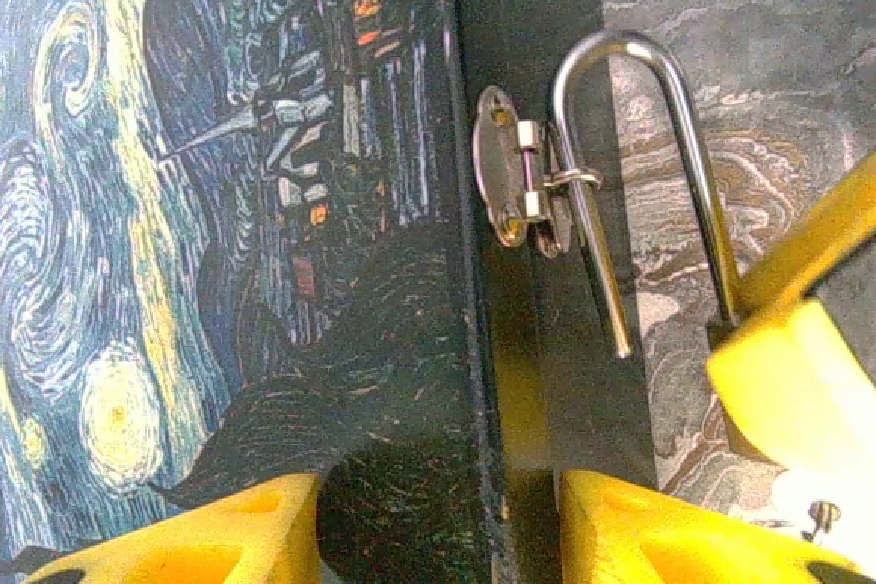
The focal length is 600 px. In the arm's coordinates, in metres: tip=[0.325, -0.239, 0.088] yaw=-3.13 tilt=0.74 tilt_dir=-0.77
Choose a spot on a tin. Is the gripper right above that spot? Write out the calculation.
Tin: pixel (168, 225)
Where the gripper would land: (440, 508)
Error right in the picture ≈ -0.052 m
Error up in the picture ≈ 0.048 m
Picture right, in the arm's axes = (cos(yaw), sin(yaw)) = (cos(-3.13), sin(-3.13)) = (-1.000, -0.012)
Picture up, in the arm's axes = (-sin(yaw), cos(yaw)) = (0.012, -1.000)
Move = error right × picture right + error up × picture up = -0.052 × (-1.000, -0.012) + 0.048 × (0.012, -1.000) = (0.053, -0.047) m
Target = tip + move = (0.325, -0.239) + (0.053, -0.047) = (0.378, -0.286) m
Length of the move = √(0.053² + (-0.047)²) = 0.071 m
Lined up (within 0.02 m)? 0.071 ≥ 0.02, so no
